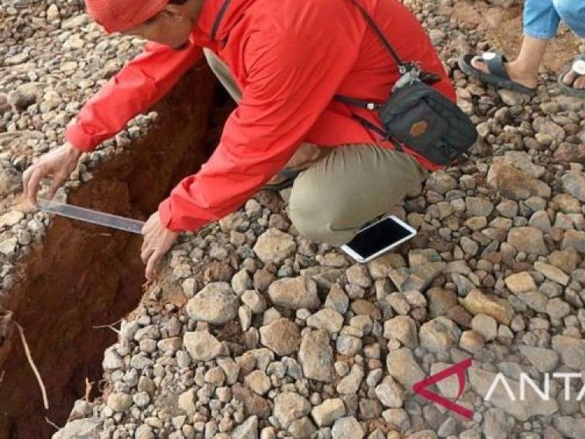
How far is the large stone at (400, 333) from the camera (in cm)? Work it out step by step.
Opposite edges: (383, 332), (417, 332)
Real size: about 9.4 cm
Size in pixels = 417 - 383 = 34 px
Focal length: about 770 px
Depth = focal length * real size / size in pixels = 770 * 9.4 / 34 = 212.9 cm
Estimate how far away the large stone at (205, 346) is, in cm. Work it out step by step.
Opposite edges: (183, 345), (223, 345)
Real size: about 10.9 cm
Size in pixels = 223 - 183 = 40 px
Depth = focal length * real size / size in pixels = 770 * 10.9 / 40 = 209.8 cm
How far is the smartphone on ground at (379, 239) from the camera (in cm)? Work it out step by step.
Opposite edges: (347, 255), (406, 222)
Real size: about 20.3 cm
Size in pixels = sqrt((406 - 347)^2 + (255 - 222)^2) = 68 px
Depth = focal length * real size / size in pixels = 770 * 20.3 / 68 = 229.9 cm
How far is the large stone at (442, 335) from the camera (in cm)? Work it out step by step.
Opposite edges: (418, 334), (460, 334)
Real size: about 11.2 cm
Size in pixels = 460 - 418 = 42 px
Depth = focal length * real size / size in pixels = 770 * 11.2 / 42 = 205.3 cm
